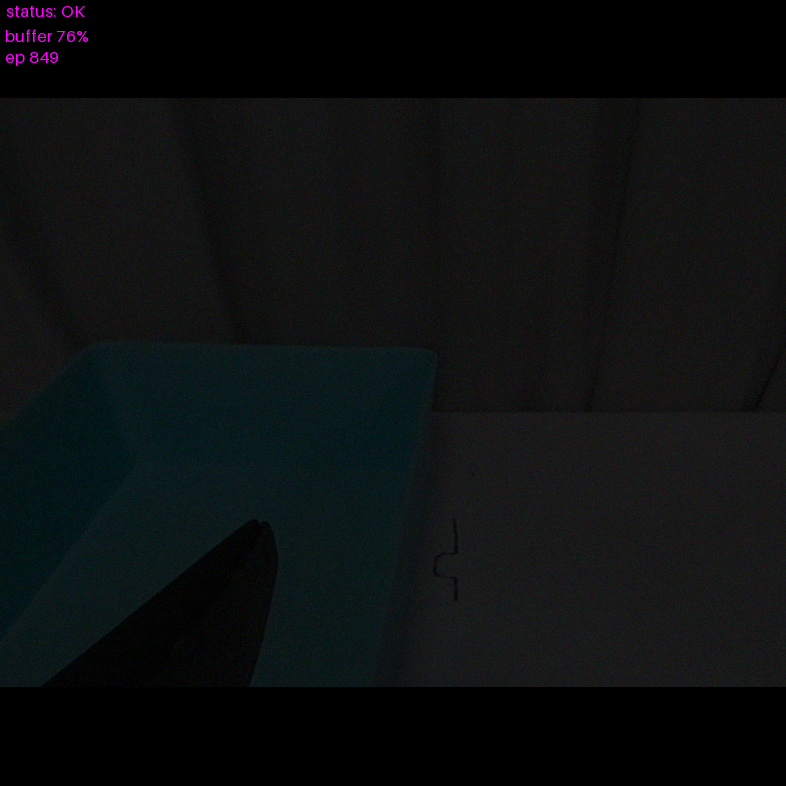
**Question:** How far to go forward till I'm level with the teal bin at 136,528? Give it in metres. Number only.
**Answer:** 0.276

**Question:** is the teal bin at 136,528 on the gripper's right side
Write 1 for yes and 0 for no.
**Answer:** 0

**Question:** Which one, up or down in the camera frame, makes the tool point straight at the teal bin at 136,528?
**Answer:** down

